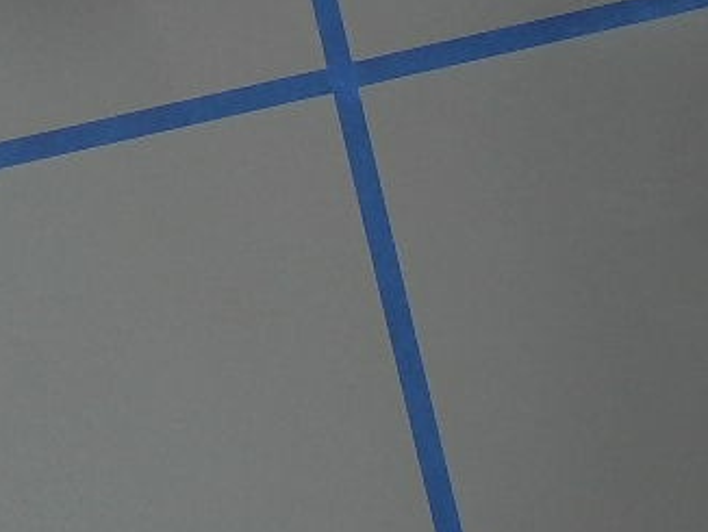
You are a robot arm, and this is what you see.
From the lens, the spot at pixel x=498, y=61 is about 39 centimetres away.
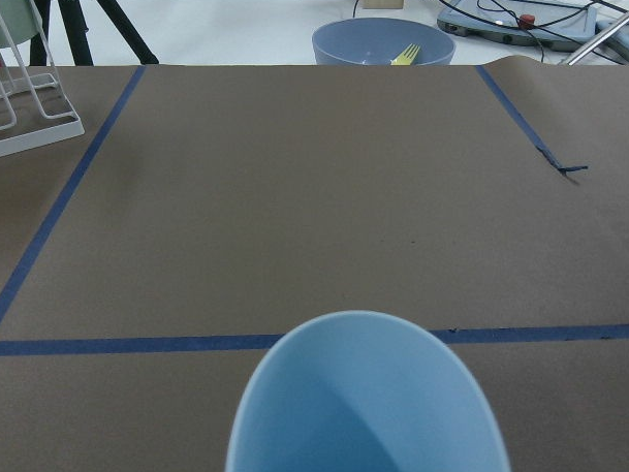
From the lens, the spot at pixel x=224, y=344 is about 27 centimetres away.
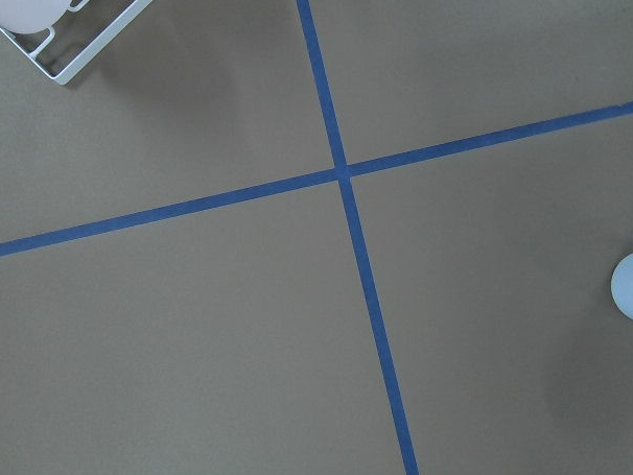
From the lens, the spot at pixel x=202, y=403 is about 39 centimetres away.
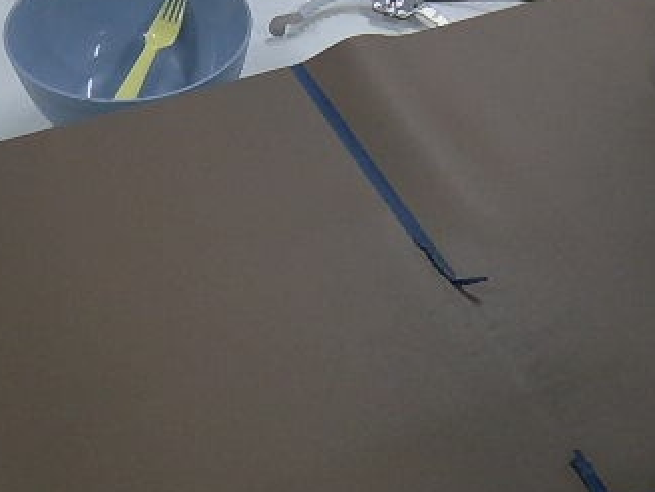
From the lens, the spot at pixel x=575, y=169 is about 64 centimetres away.
